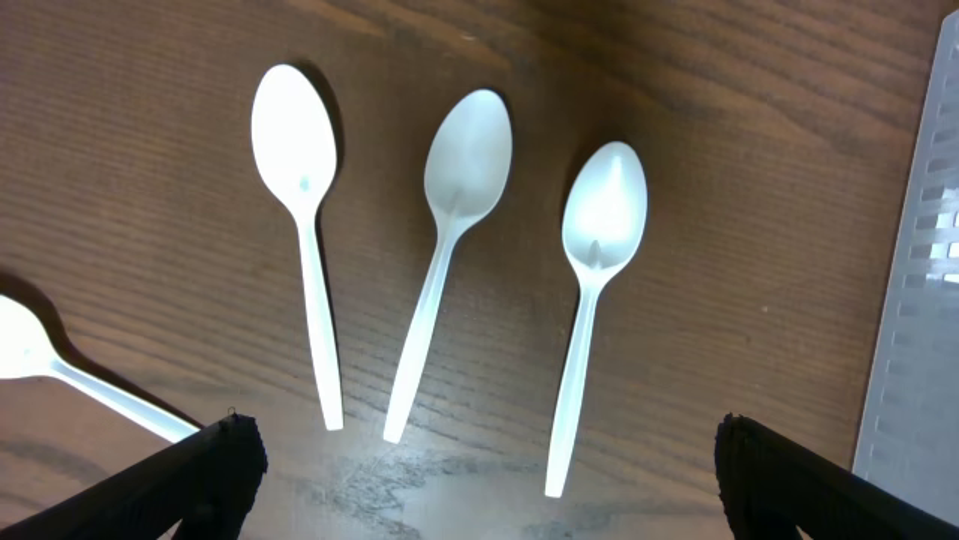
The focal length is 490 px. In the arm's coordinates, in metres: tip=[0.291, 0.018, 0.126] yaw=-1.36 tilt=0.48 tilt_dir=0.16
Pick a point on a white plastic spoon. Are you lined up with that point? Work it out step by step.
White plastic spoon: at (291, 128)
Where the gripper would land: (472, 347)
Offset right in the picture: about -0.084 m
Offset up in the picture: about 0.101 m
Picture right, in the arm's axes = (cos(yaw), sin(yaw)) = (cos(-1.36), sin(-1.36)) = (0.209, -0.978)
Picture up, in the arm's axes = (-sin(yaw), cos(yaw)) = (0.978, 0.209)
Move = offset right * picture right + offset up * picture up = -0.084 * (0.209, -0.978) + 0.101 * (0.978, 0.209) = (0.081, 0.103) m
Target = tip + move = (0.291, 0.018) + (0.081, 0.103) = (0.372, 0.121) m
Distance to move = sqrt(0.081^2 + 0.103^2) = 0.131 m
Lined up (within 0.02 m)? 0.131 >= 0.02, so no
